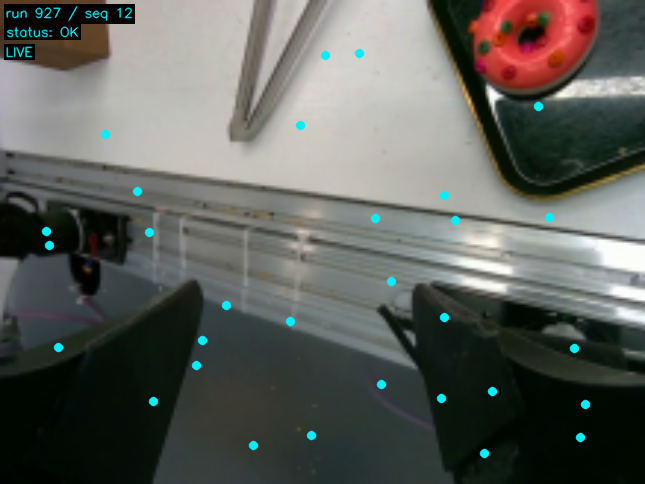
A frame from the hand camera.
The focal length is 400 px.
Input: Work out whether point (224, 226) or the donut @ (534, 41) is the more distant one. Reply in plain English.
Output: That's point (224, 226).
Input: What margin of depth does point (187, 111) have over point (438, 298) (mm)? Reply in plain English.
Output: 309 mm.
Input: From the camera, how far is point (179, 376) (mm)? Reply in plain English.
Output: Its depth is about 130 mm.
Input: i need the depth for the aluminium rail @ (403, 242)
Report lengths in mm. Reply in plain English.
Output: Somewhere near 330 mm.
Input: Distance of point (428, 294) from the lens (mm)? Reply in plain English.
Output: Estimated at 131 mm.
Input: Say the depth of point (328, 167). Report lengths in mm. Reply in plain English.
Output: About 353 mm from the camera.
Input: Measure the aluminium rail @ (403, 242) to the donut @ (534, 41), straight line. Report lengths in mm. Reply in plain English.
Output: ~164 mm
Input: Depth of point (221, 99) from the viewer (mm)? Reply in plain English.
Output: Roughly 407 mm.
